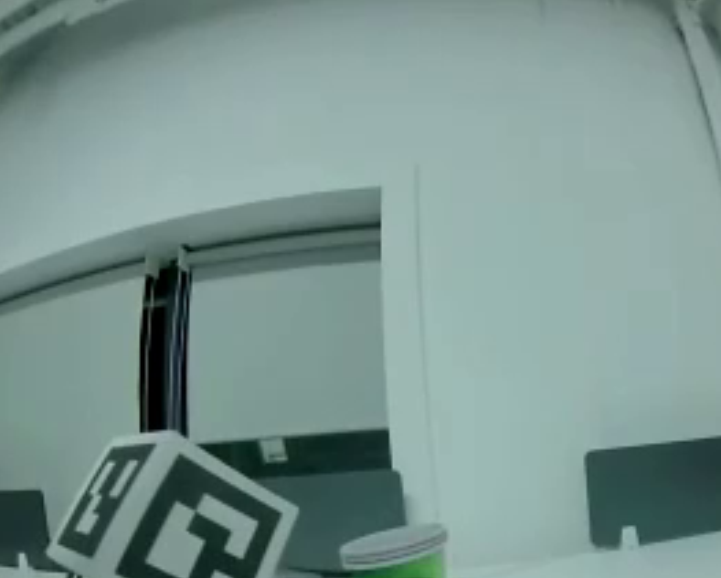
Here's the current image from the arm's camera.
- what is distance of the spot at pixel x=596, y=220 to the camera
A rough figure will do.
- 109 centimeters
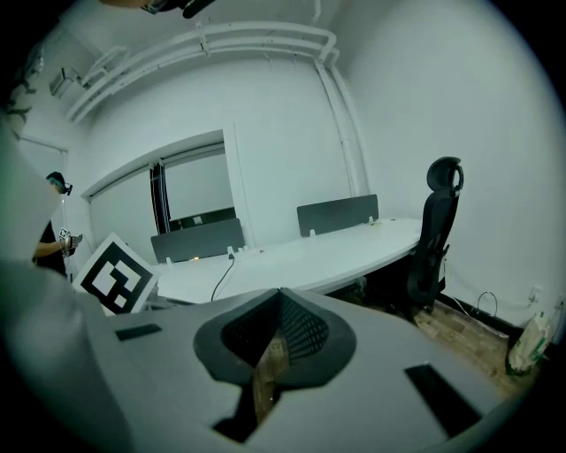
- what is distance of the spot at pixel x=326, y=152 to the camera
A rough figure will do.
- 112 centimeters
